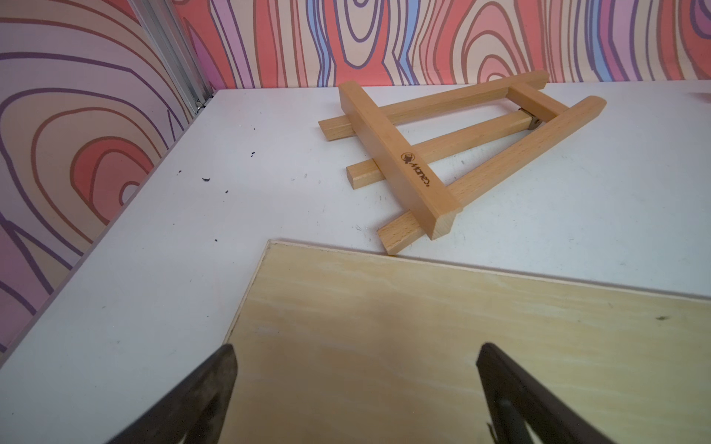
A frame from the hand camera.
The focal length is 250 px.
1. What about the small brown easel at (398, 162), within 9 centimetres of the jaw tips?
No
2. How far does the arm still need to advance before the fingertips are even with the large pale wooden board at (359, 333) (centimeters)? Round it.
5
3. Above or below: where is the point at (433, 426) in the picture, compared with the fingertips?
Below
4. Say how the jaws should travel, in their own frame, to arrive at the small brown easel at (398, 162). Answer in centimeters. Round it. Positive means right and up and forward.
(3, 4, 13)
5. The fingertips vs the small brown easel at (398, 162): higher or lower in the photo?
Lower
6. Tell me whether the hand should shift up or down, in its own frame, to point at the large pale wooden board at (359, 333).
down
